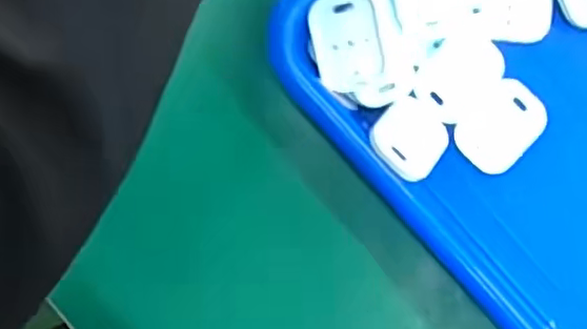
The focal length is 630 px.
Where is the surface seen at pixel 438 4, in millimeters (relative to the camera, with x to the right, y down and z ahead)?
(63, -69, 273)

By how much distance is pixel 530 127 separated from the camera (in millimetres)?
278

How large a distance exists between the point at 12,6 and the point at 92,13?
14 mm

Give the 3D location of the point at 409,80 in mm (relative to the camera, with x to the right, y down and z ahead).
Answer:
(50, -36, 271)

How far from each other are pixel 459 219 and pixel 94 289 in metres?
0.162

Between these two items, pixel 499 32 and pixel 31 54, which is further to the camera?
pixel 499 32

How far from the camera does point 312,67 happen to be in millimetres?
267

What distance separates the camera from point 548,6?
27.6 cm

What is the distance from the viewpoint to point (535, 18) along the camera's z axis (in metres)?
0.277

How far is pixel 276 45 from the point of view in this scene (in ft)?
0.863

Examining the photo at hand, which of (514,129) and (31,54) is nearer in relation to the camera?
(31,54)

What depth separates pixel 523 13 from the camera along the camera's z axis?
27.8 cm

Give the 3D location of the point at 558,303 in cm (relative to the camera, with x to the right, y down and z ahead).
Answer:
(12.1, 6.3, 28.0)

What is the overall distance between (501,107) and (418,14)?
0.056 metres

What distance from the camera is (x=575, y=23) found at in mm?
275

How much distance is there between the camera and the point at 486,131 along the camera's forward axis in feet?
0.913

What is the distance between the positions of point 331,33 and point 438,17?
49 millimetres

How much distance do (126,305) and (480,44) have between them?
19.3 centimetres

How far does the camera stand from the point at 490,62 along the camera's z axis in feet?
0.906

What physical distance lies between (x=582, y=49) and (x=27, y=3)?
0.848ft

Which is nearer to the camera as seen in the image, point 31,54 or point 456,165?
point 31,54
